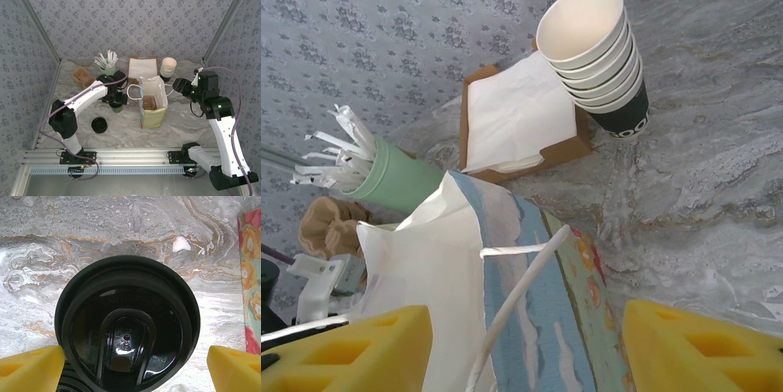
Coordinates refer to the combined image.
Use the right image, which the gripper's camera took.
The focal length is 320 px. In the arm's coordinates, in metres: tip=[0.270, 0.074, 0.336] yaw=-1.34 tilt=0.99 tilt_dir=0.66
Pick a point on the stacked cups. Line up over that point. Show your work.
Stacked cups: pixel (603, 65)
Spot straight below the gripper: (684, 329)
Error right in the picture ≈ -0.002 m
Error up in the picture ≈ 0.232 m
Picture right, in the arm's axes = (cos(yaw), sin(yaw)) = (cos(-1.34), sin(-1.34)) = (0.229, -0.973)
Picture up, in the arm's axes = (-sin(yaw), cos(yaw)) = (0.973, 0.229)
Move = error right × picture right + error up × picture up = -0.002 × (0.229, -0.973) + 0.232 × (0.973, 0.229) = (0.225, 0.055) m
New position = tip + move = (0.270, 0.074) + (0.225, 0.055) = (0.495, 0.129) m
Distance to move = √(0.225² + 0.055²) = 0.232 m
Already lined up (within 0.02 m)? 0.232 ≥ 0.02, so no
